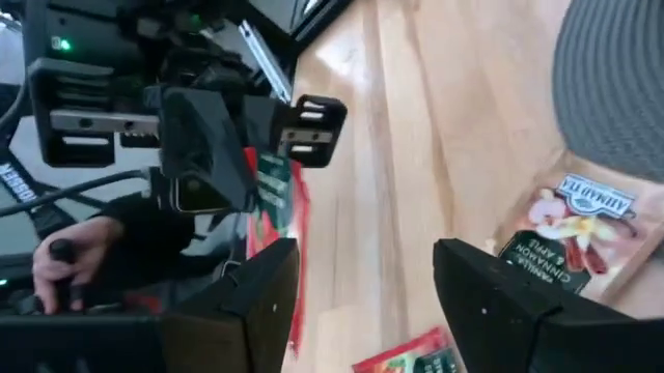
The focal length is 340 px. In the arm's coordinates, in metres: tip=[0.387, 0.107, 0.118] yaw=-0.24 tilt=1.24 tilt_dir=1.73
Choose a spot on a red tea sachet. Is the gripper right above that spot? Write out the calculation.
Red tea sachet: at (579, 233)
Spot straight below the gripper: (531, 329)
Offset right in the picture: about 0.040 m
Offset up in the picture: about 0.035 m
Picture right, in the arm's axes = (cos(yaw), sin(yaw)) = (cos(-0.24), sin(-0.24)) = (0.971, -0.238)
Picture up, in the arm's axes = (-sin(yaw), cos(yaw)) = (0.238, 0.971)
Move = offset right * picture right + offset up * picture up = 0.040 * (0.971, -0.238) + 0.035 * (0.238, 0.971) = (0.047, 0.024) m
New position = tip + move = (0.387, 0.107) + (0.047, 0.024) = (0.434, 0.131) m
Length of the move = sqrt(0.047^2 + 0.024^2) = 0.053 m
Lined up (within 0.02 m)? 0.053 >= 0.02, so no
